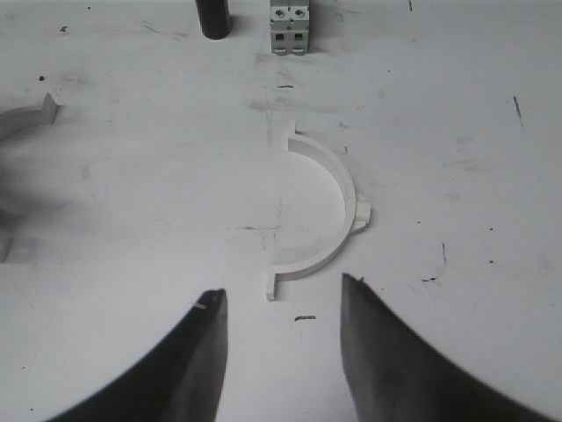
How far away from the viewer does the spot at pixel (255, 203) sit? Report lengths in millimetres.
361
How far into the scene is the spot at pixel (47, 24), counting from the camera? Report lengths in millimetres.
455
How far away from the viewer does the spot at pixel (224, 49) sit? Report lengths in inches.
17.1
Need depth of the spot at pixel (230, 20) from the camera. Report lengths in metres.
0.450
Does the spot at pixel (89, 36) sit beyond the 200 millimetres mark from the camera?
yes
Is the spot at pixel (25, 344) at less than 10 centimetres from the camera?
no
